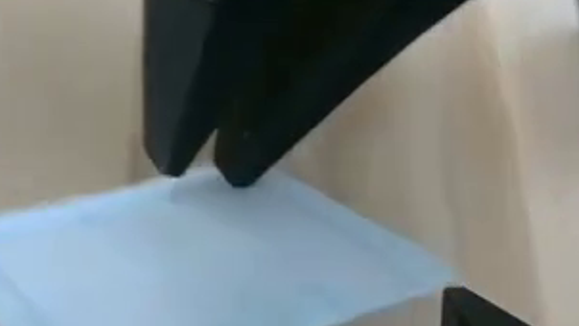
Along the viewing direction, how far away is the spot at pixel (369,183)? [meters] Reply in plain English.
I'd say 0.158 meters.
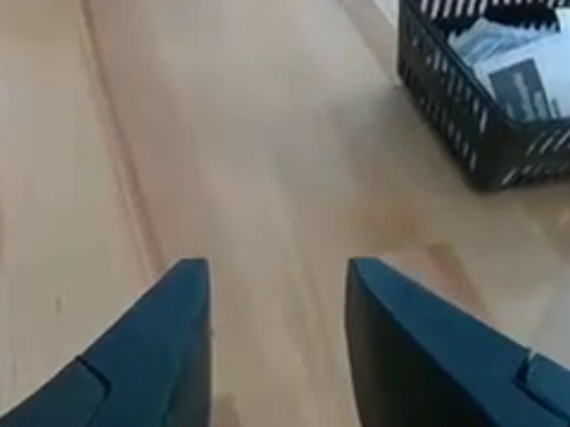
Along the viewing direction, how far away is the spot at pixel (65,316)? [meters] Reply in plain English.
I'd say 0.271 meters.
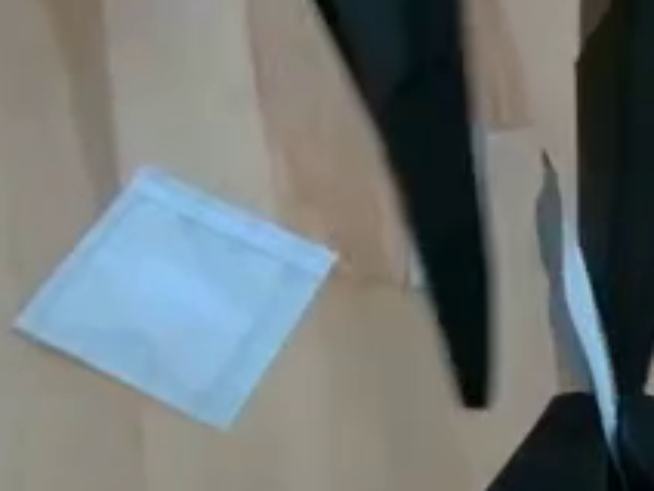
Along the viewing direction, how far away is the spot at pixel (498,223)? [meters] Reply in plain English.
I'd say 0.297 meters.
